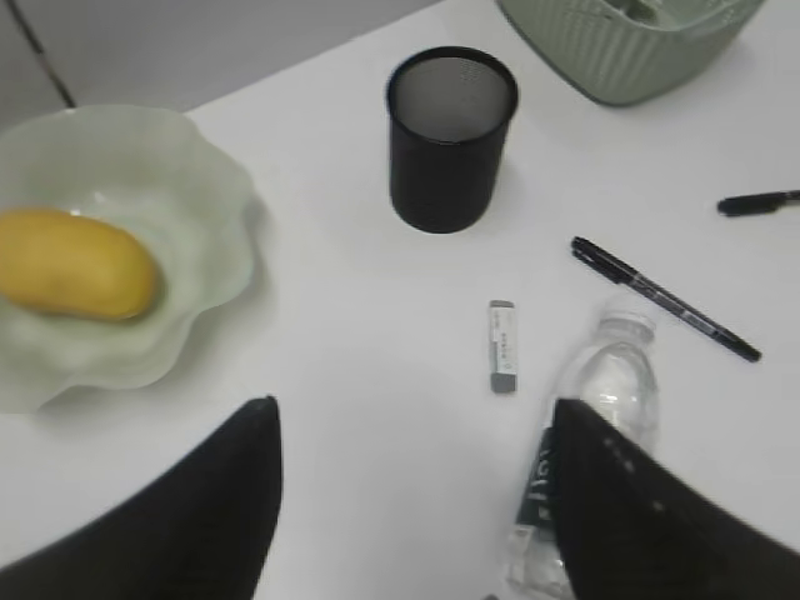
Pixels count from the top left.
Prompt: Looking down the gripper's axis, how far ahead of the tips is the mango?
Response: 23.2 cm

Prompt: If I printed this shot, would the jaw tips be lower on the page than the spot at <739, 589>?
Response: no

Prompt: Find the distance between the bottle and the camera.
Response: 35.8 cm

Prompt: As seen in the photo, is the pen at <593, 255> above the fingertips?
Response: yes

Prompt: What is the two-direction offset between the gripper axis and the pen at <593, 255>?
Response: 12.0 cm right, 5.5 cm down

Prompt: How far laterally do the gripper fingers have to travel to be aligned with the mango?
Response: 19.6 cm left

